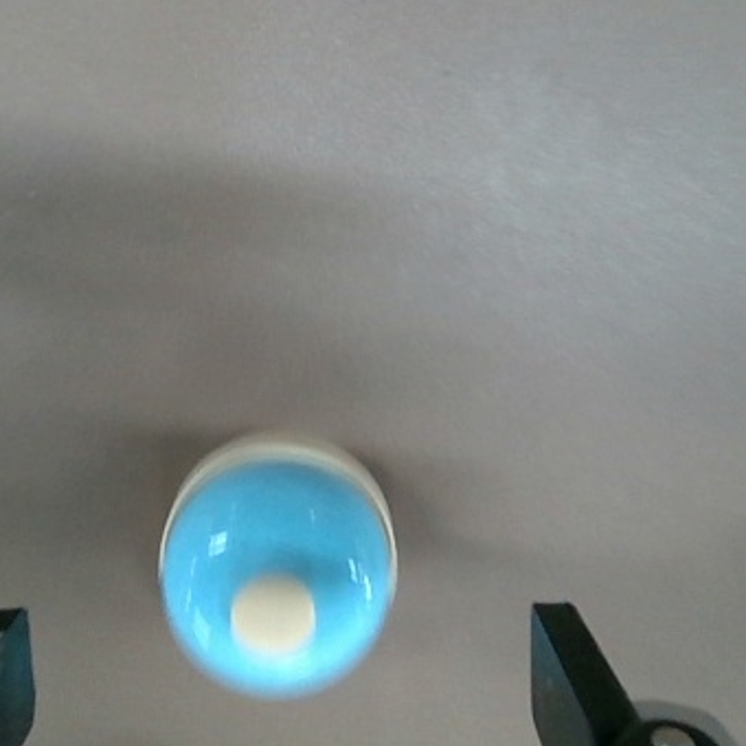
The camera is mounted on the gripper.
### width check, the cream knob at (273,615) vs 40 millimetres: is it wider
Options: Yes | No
No

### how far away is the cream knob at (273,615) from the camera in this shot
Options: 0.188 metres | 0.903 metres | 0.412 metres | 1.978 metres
0.188 metres

